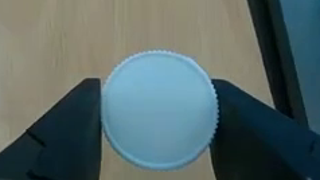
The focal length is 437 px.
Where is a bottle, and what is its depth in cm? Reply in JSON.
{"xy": [160, 109], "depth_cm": 9.5}
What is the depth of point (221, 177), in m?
0.095
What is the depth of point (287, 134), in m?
0.076
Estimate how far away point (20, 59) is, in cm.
17.6
